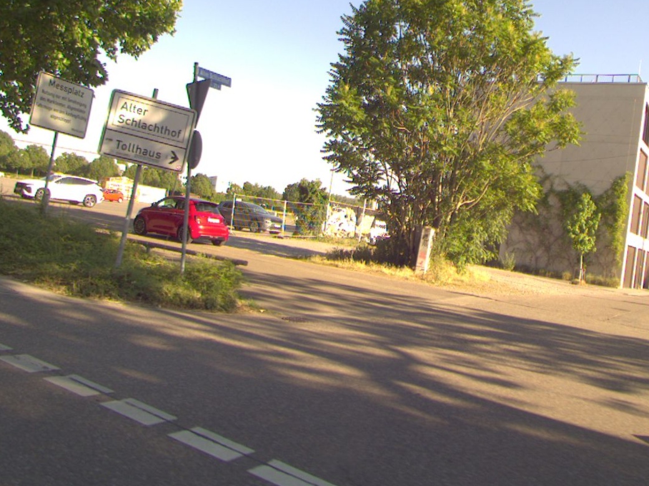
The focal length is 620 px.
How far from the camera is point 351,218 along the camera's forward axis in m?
38.9

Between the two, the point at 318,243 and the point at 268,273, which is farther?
the point at 318,243

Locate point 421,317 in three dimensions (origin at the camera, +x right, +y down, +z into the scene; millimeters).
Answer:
(1889, 1380, 11859)

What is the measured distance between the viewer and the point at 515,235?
4687 cm

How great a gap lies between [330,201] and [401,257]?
53.1ft

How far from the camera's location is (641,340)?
11.8 meters

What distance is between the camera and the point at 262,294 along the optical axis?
12419mm

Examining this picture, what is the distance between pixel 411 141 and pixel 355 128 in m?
2.45

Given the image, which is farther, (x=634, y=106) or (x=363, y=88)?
(x=634, y=106)

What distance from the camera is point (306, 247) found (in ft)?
97.5

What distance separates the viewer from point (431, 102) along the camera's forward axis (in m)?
20.8

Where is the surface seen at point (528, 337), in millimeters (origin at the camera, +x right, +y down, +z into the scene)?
(3647, 1629, 10748)

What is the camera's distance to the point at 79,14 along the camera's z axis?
12.8 meters

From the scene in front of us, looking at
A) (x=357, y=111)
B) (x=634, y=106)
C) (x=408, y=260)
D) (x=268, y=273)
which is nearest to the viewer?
(x=268, y=273)

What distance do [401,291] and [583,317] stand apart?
4.63 metres

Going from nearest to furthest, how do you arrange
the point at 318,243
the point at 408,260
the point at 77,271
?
1. the point at 77,271
2. the point at 408,260
3. the point at 318,243

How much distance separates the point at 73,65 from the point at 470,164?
1137 centimetres

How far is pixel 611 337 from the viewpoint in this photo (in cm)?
1183

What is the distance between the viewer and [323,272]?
18.3 meters

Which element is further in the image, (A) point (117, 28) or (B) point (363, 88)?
(B) point (363, 88)

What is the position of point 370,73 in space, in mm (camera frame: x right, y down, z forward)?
(1514, -5353, 19986)

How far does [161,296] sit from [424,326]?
14.4 ft

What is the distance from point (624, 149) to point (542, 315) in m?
33.9
